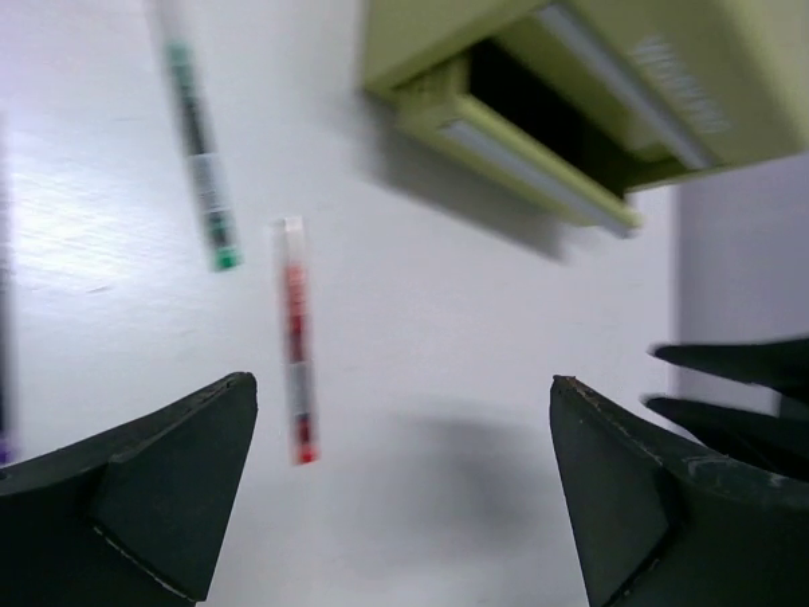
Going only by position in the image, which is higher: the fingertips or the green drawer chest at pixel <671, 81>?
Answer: In the image, the green drawer chest at pixel <671, 81> appears higher than the fingertips.
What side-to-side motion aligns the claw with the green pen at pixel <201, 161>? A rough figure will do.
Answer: Looks like 4 in left.
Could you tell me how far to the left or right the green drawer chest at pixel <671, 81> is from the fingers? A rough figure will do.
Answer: 6 in right or so.
